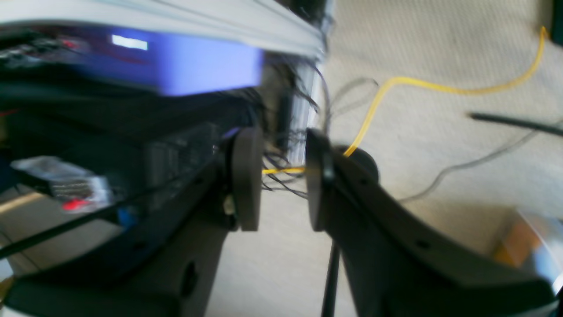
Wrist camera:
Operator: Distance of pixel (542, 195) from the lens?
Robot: 67.9 centimeters
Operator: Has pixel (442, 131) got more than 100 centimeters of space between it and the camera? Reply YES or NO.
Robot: NO
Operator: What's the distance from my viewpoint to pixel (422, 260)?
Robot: 4.9 centimeters
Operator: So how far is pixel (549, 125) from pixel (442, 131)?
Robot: 24.6 centimeters
